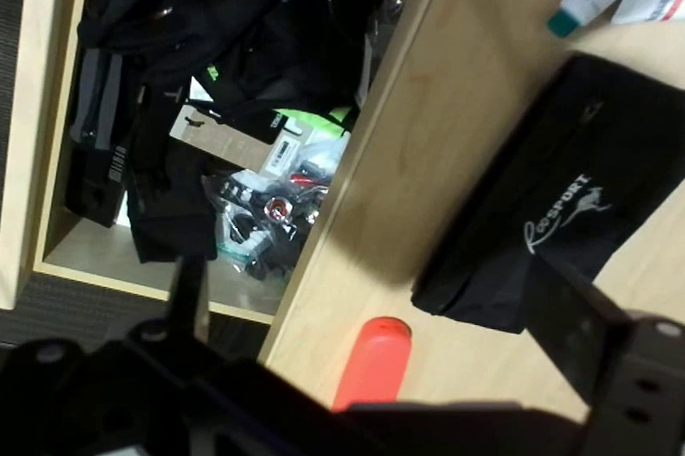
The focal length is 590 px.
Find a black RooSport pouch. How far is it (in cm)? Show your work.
Position in the image: (568, 178)
Edges: (475, 325), (656, 80)
Apparent size = √((656 - 475)² + (325 - 80)²) = 305 px
True size ≈ 16.4 cm
Distance = focal length × true size / apparent size = 590 × 16.4 / 305 = 31.7 cm
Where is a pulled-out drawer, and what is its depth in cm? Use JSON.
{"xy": [26, 114], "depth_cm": 41.2}
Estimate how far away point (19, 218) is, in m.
0.462
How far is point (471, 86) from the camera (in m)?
0.297
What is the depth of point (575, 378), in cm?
13.6
